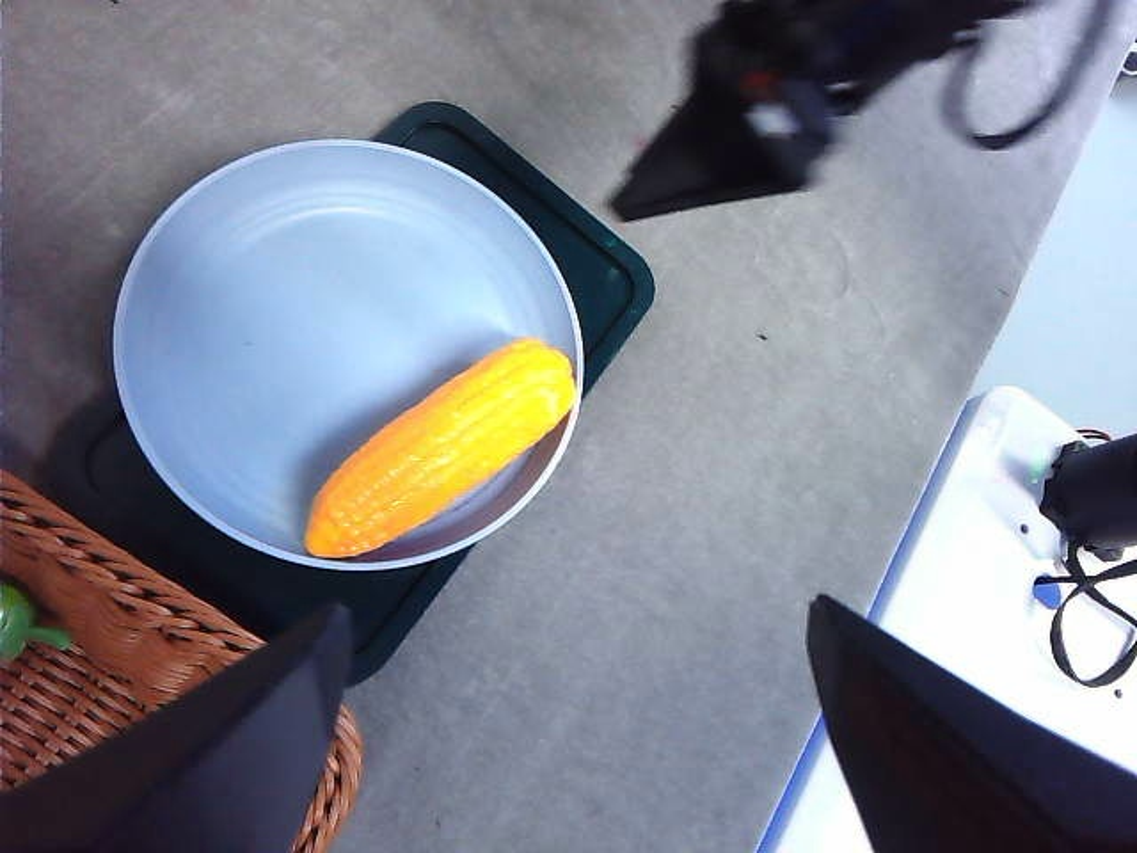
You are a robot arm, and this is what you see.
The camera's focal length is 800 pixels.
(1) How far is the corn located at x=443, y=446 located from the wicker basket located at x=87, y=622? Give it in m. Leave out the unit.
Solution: 0.146
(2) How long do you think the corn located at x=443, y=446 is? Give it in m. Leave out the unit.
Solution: 0.142
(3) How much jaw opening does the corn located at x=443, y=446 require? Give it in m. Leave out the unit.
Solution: 0.044
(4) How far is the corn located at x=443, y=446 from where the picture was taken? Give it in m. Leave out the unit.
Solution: 0.347
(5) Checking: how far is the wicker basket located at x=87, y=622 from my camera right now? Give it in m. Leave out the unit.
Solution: 0.299
